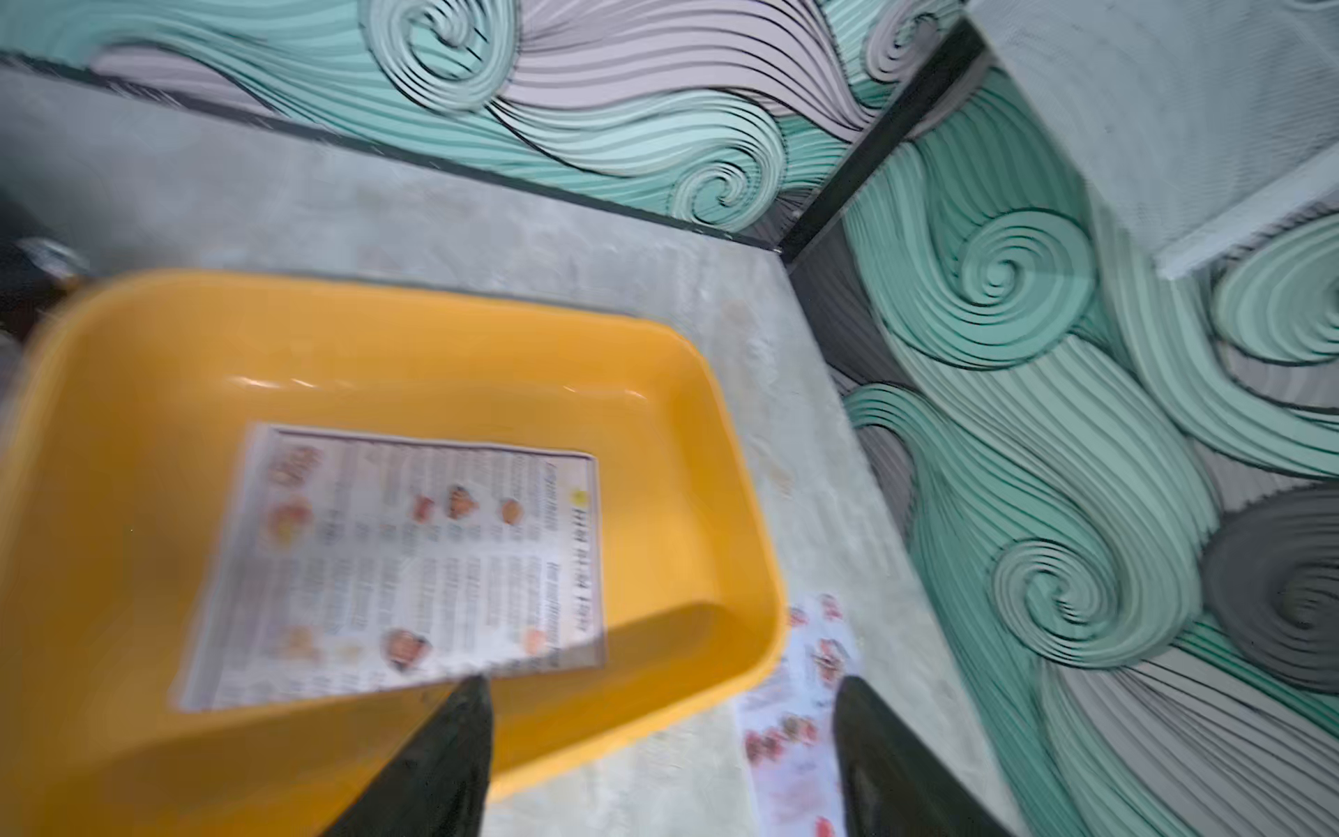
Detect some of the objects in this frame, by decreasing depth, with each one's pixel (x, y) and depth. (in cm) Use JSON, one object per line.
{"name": "white printed paper sheet", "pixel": [784, 723], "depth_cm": 35.0}
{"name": "white printed paper sheet", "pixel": [346, 563], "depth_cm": 26.3}
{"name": "yellow plastic bin", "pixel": [139, 402], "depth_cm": 23.1}

